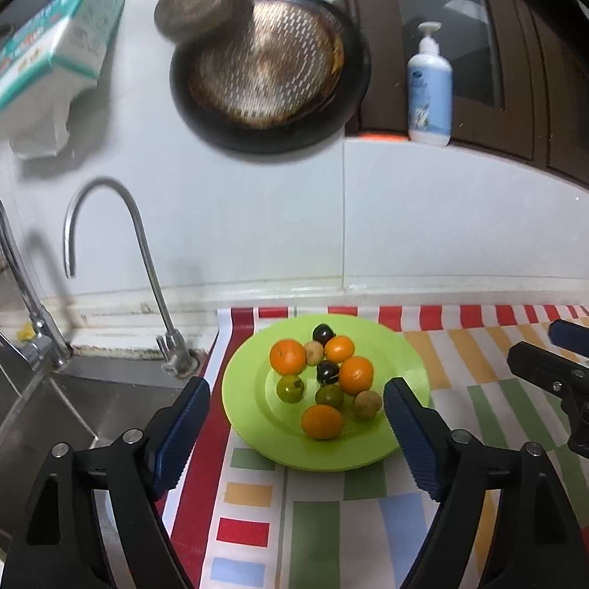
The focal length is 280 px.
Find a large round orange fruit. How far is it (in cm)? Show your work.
Pixel: (288, 352)
Edges: (269, 357), (305, 357)
Span in pixels = 305 − 269 = 36 px
Physical span ≈ 3.9 cm
Depth = focal length × physical span / span in pixels = 280 × 3.9 / 36 = 30.3 cm
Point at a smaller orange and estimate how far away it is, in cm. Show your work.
Pixel: (339, 348)
Edges: (326, 357), (351, 340)
Span in pixels = √((351 − 326)² + (357 − 340)²) = 30 px
Physical span ≈ 3.4 cm
Depth = focal length × physical span / span in pixels = 280 × 3.4 / 30 = 31.7 cm
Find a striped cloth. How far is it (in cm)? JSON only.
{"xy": [245, 520], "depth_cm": 17.5}
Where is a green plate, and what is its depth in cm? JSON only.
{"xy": [268, 422], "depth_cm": 25.0}
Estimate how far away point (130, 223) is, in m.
0.337
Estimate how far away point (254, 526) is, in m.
0.171
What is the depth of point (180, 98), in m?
0.225
